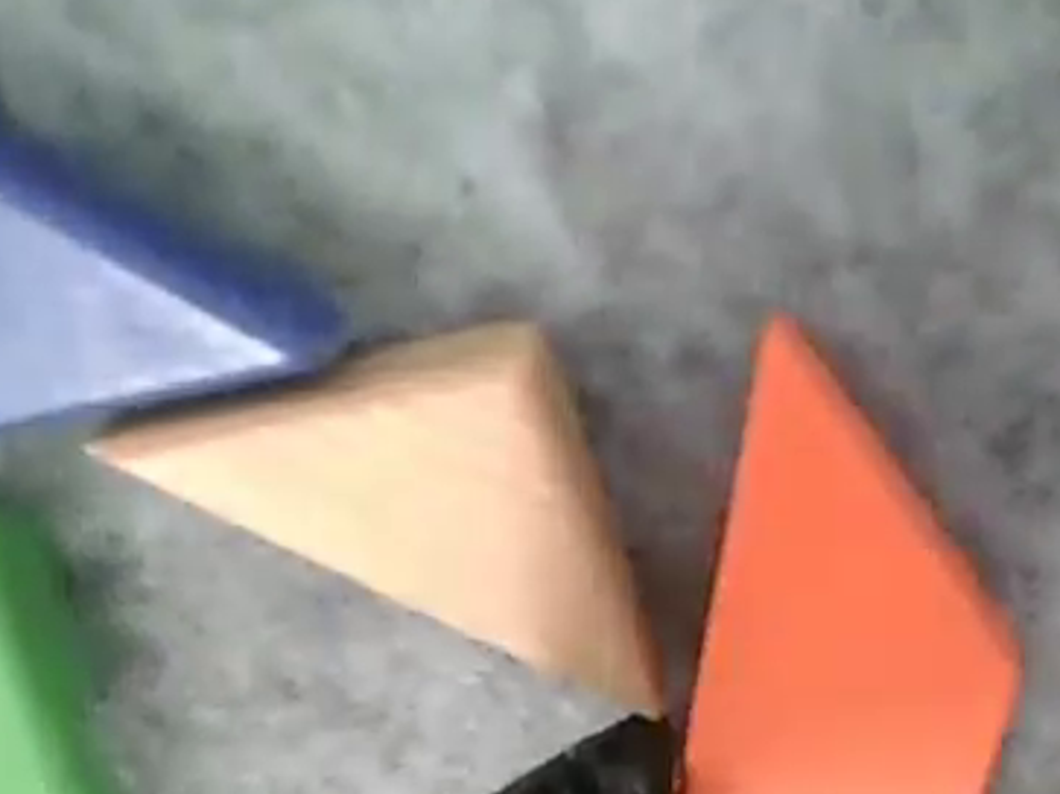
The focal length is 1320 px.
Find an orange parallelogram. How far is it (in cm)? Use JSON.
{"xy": [848, 678], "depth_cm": 10.5}
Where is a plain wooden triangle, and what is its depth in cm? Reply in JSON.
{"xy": [439, 491], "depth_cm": 10.0}
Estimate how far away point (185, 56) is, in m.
0.091
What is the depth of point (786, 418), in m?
0.095
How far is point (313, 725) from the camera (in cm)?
12.1
